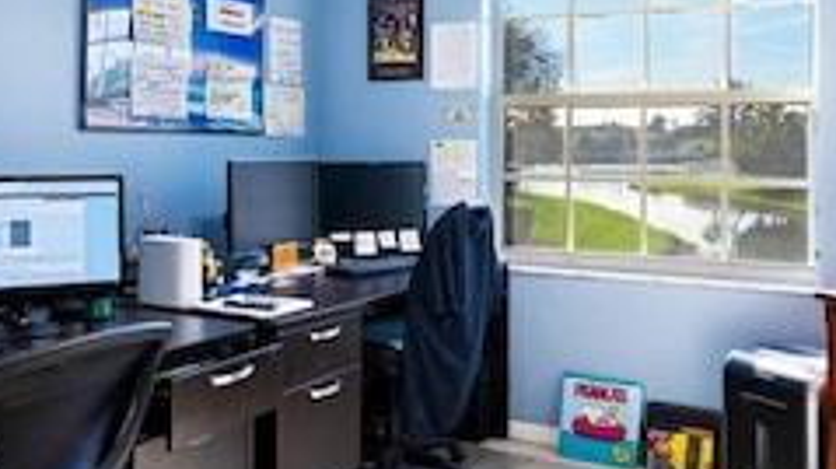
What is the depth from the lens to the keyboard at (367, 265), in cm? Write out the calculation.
Edges: (327, 268), (416, 262)
Actual span parallel to the image plane: about 36.5 cm
Span in the image = sqrt((416 - 327)^2 + (268 - 262)^2) = 89 px
Focal length: about 910 px
Depth = focal length * actual span / span in the image = 910 * 36.5 / 89 = 373.2 cm
